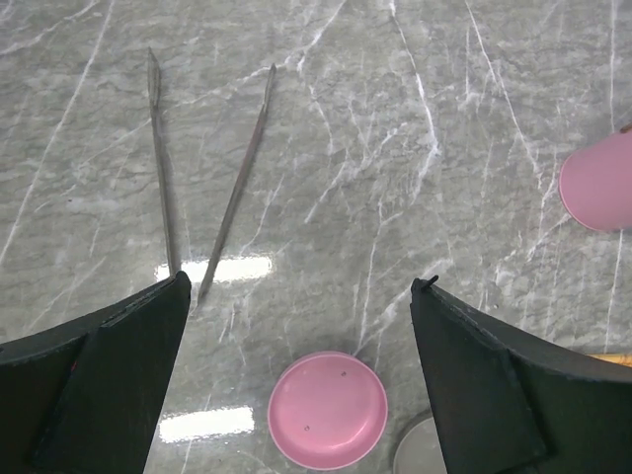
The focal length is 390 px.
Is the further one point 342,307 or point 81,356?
point 342,307

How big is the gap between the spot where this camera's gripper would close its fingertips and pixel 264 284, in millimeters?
255

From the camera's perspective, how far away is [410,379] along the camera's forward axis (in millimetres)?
402

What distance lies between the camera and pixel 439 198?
438 millimetres

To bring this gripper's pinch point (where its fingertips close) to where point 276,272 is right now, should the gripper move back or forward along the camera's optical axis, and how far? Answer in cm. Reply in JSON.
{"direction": "forward", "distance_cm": 25.2}

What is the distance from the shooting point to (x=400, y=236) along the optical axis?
425 mm

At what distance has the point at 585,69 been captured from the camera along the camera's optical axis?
49.4cm

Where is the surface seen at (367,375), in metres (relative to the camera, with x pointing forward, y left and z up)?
(0.368, -0.051, -0.130)

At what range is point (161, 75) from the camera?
1.377ft

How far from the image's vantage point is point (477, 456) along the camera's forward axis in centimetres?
8.8

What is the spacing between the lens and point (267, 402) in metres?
0.380

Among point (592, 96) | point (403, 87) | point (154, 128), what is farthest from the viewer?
point (592, 96)

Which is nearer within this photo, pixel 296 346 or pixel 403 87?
pixel 296 346

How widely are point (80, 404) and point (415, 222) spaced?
38.8 cm

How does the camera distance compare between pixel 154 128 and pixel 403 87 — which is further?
pixel 403 87

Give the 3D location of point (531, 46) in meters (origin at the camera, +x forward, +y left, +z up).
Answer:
(0.489, -0.278, 0.246)

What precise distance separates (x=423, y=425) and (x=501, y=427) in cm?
36.0

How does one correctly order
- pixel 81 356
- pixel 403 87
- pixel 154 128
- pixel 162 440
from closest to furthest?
pixel 81 356 → pixel 162 440 → pixel 154 128 → pixel 403 87

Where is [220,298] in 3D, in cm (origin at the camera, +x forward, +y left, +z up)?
(39.0, 9.5, -6.0)

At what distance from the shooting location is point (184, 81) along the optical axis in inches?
16.61

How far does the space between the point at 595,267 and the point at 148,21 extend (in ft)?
1.926

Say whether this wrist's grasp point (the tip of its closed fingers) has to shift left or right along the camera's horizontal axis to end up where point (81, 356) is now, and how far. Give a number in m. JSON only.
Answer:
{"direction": "left", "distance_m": 0.044}

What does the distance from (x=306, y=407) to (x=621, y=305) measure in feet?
1.258

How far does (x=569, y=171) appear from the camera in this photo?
17.73 inches

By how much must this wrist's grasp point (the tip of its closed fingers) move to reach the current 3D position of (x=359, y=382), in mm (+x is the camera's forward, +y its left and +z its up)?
(226, -50, -122)

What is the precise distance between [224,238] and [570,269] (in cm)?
39.5

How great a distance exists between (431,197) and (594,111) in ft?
0.844
